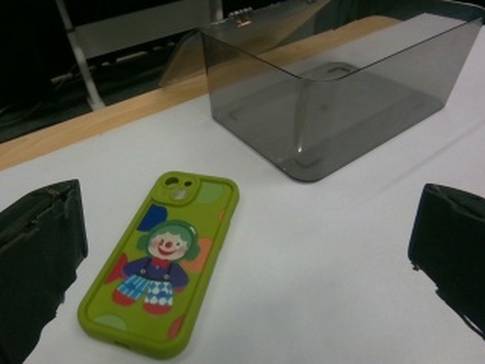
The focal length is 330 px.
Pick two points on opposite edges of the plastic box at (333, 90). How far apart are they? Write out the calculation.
Actual span ≈ 25.1 cm
Endpoints: (209, 90), (450, 90)
Span in pixels = 450 - 209 = 241 px
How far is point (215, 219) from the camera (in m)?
0.257
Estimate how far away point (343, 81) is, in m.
0.228
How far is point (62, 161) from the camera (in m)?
0.346
